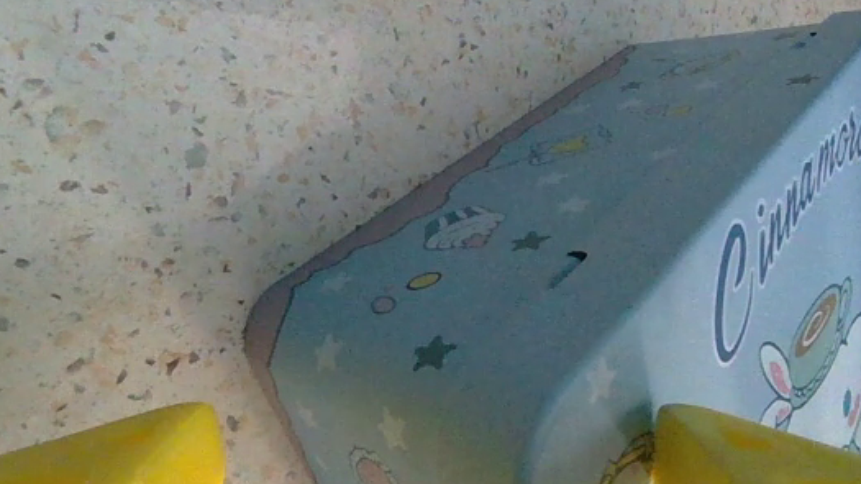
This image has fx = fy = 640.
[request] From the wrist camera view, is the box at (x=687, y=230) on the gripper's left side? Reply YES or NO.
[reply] NO
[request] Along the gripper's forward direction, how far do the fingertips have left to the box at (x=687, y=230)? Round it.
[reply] 0.02 meters along the approach axis.
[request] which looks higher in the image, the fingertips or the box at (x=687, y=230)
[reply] The box at (x=687, y=230) is higher in the image.
